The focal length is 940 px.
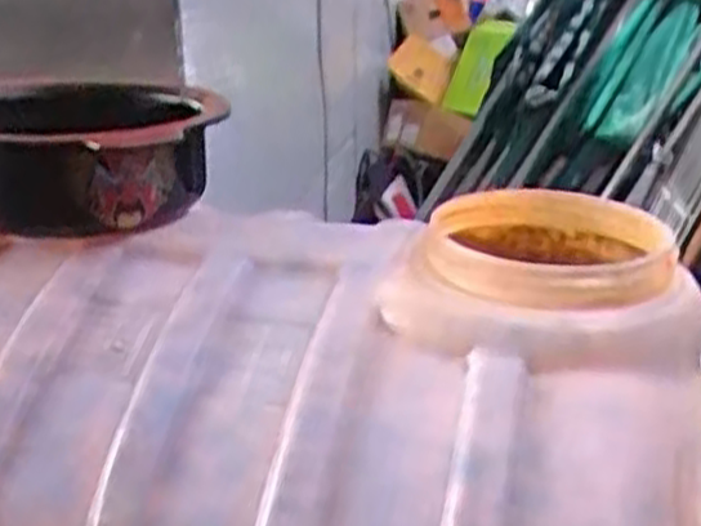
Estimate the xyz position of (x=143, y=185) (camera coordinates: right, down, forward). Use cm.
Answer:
(-22.8, -8.6, 103.3)

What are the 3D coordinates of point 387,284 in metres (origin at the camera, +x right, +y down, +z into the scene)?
(0.037, 0.021, 0.946)

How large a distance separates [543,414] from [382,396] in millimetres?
144

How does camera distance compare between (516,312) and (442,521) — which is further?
(516,312)

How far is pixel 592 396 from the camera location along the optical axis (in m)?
0.793

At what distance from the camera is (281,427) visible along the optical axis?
0.812 metres

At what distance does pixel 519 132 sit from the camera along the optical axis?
2832mm

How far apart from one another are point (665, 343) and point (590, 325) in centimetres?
6.8

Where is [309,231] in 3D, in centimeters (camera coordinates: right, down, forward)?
(-4.6, -3.6, 107.4)

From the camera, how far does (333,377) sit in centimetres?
86.5

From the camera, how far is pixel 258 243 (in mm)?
1071

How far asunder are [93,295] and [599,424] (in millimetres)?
518

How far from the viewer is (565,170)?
8.025ft

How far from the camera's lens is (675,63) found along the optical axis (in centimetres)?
238.6

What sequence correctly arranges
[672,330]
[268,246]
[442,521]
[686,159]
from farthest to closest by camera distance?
[686,159], [268,246], [672,330], [442,521]

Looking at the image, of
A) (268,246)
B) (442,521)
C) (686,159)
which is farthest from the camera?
(686,159)

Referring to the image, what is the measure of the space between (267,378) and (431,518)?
20.3cm

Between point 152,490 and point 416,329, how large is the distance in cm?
29.2

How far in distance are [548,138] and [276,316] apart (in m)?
1.795

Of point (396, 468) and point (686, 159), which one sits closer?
point (396, 468)

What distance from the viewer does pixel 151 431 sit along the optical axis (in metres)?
0.849

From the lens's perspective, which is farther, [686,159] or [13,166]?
[686,159]

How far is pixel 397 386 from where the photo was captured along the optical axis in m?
0.841
